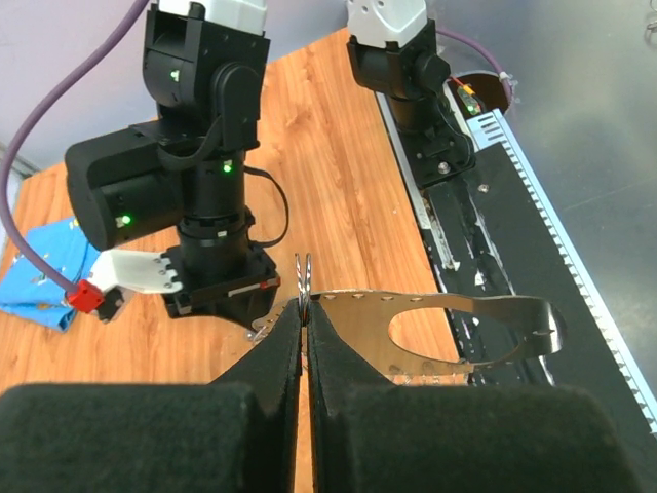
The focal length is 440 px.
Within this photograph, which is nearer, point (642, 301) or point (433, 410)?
point (433, 410)

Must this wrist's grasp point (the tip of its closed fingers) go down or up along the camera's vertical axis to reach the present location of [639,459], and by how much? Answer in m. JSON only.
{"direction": "down", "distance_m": 0.141}

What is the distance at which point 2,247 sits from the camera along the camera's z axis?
30.91 inches

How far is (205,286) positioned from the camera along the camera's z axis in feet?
1.178

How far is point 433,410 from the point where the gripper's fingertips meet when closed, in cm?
11.6

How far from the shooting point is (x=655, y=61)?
49.5 cm

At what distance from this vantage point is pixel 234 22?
0.923 ft

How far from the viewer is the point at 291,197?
58.8 centimetres

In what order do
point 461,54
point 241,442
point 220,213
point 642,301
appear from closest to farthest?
point 241,442 → point 220,213 → point 642,301 → point 461,54

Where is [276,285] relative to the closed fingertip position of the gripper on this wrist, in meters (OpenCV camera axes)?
(-0.039, 0.015, 0.252)

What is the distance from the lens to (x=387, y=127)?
1.925ft

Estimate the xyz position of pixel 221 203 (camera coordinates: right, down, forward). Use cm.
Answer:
(-8.1, -3.2, 33.1)

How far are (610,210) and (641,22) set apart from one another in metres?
0.253

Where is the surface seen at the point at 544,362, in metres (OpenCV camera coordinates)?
(0.189, 0.102, 0.396)

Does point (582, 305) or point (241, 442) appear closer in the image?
point (241, 442)

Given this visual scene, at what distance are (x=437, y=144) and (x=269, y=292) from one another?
27.0 cm

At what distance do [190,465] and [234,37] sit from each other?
29.8cm

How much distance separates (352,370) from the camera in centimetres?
8.8

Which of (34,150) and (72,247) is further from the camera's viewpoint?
(34,150)

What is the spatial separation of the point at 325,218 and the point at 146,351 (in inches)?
11.25

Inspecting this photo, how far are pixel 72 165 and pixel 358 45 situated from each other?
1.005 ft

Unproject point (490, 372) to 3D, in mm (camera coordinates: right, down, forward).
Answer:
(147, 115, 410)

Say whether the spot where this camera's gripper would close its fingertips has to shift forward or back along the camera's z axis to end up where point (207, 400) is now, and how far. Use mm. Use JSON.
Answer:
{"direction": "back", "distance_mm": 115}

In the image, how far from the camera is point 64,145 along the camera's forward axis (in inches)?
34.14

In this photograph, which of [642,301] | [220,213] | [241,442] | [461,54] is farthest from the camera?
[461,54]

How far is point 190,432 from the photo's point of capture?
0.032m

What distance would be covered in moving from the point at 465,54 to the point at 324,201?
0.893 ft
